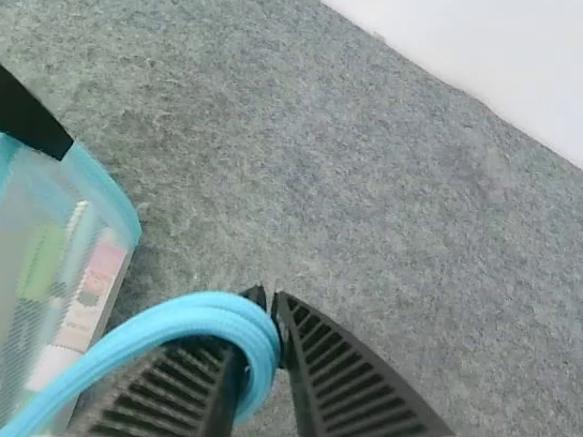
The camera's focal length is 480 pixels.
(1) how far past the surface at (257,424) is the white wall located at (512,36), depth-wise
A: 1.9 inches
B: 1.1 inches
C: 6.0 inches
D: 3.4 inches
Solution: C
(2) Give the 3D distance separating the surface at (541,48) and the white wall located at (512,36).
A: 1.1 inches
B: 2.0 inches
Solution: A
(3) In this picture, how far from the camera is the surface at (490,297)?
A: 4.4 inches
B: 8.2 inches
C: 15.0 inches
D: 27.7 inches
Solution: C
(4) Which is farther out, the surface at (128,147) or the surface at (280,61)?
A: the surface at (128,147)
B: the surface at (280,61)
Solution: B
